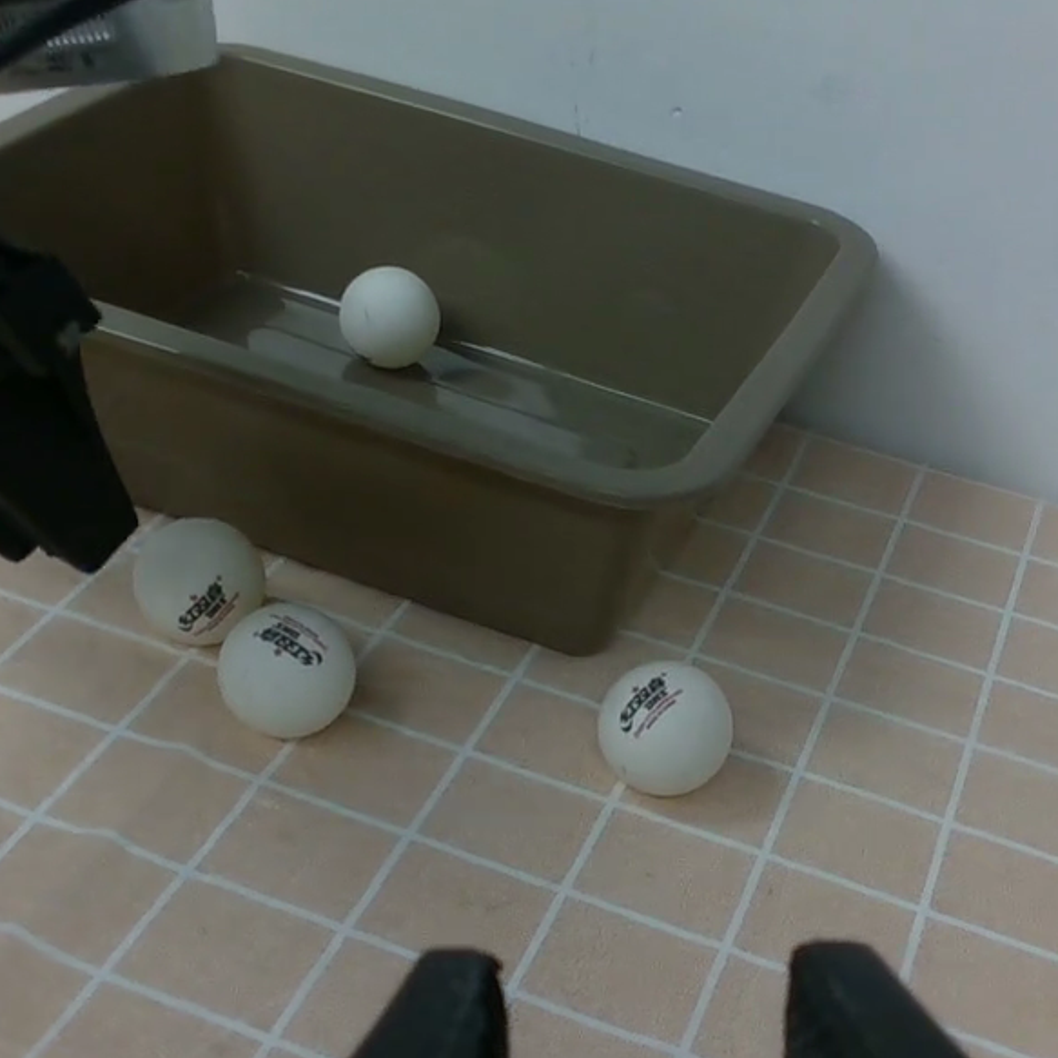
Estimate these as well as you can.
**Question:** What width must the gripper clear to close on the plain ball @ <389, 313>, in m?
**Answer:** 0.039 metres

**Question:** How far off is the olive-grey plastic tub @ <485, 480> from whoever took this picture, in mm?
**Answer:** 487 millimetres

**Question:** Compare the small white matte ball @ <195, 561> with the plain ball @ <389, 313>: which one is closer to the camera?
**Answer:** The small white matte ball

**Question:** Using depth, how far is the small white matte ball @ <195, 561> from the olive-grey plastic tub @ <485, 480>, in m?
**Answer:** 0.094 metres

